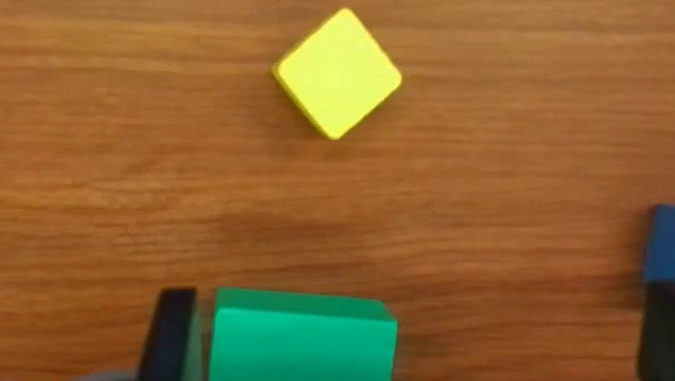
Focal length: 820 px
1. Depth-wise, how much farther is the surface at (586, 34) than the green block at (298, 349) (inches)? Number only.
1.6
2. For the log: distance between the small yellow block at (339, 75) and the green block at (298, 349) (inches)? Number only.
3.3
3. Find the distance between the small yellow block at (339, 75) and the camera. (in inches) Number only.
9.8
